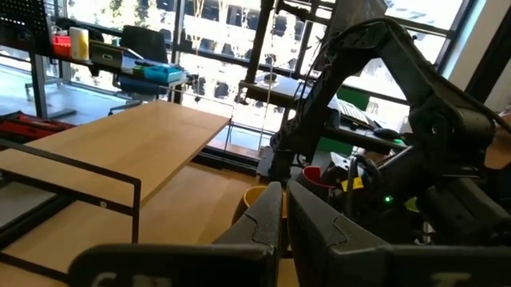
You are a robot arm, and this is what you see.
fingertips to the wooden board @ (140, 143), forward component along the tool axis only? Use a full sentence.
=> Projected onto the approach axis, the distance from the fingertips to the wooden board @ (140, 143) comes to 11.8 inches.
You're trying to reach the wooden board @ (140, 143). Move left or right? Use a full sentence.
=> For alignment with the wooden board @ (140, 143), the direction of travel is left.
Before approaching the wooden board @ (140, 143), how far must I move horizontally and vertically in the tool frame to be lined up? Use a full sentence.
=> The alignment correction needed for the wooden board @ (140, 143) in the tool frame is 8.0 inches left and 3.3 inches down.
